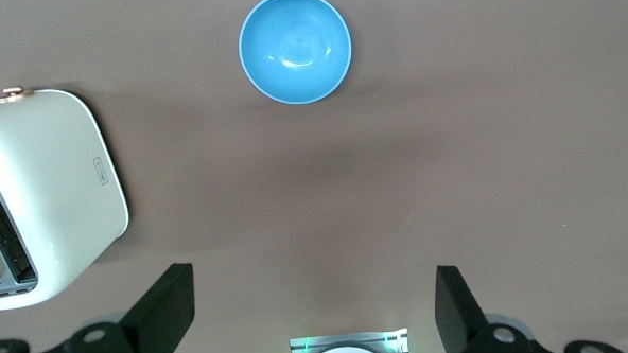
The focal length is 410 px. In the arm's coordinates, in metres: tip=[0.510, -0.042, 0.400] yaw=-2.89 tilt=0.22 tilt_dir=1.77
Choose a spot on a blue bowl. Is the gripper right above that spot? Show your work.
Blue bowl: at (295, 40)
Going straight down, the gripper lands at: (336, 82)
Gap right in the picture ≈ -0.053 m
Gap up in the picture ≈ 0.044 m
Picture right, in the arm's axes = (cos(yaw), sin(yaw)) = (cos(-2.89), sin(-2.89)) = (-0.969, -0.249)
Picture up, in the arm's axes = (-sin(yaw), cos(yaw)) = (0.249, -0.969)
Move = gap right * picture right + gap up * picture up = -0.053 * (-0.969, -0.249) + 0.044 * (0.249, -0.969) = (0.062, -0.029) m
New position = tip + move = (0.510, -0.042) + (0.062, -0.029) = (0.572, -0.071) m
Length of the move = sqrt(0.062^2 + (-0.029)^2) = 0.068 m
Lined up (within 0.02 m)? 0.068 >= 0.02, so no
